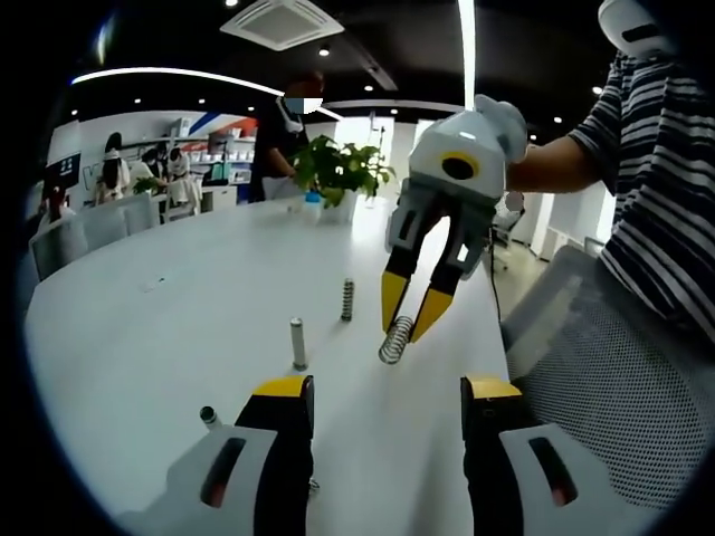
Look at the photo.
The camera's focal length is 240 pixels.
1. the depth at point (484,411)? Tell me briefly.
From the lens, point (484,411) is about 0.072 metres away.
2. the depth at point (350,376)? Tell me briefly.
From the lens, point (350,376) is about 0.222 metres away.
3. the depth at point (411,122)? Tell me briefly.
From the lens, point (411,122) is about 3.984 metres away.
4. the depth at point (344,356)? Tell me briefly.
From the lens, point (344,356) is about 0.247 metres away.
5. the depth at point (356,447)? Tell me briefly.
From the lens, point (356,447) is about 0.150 metres away.
6. the depth at point (387,415)? Tell me briefly.
From the lens, point (387,415) is about 0.183 metres away.
7. Say the depth of point (373,270). Tell me briefly.
The distance from the camera to point (373,270) is 0.481 metres.
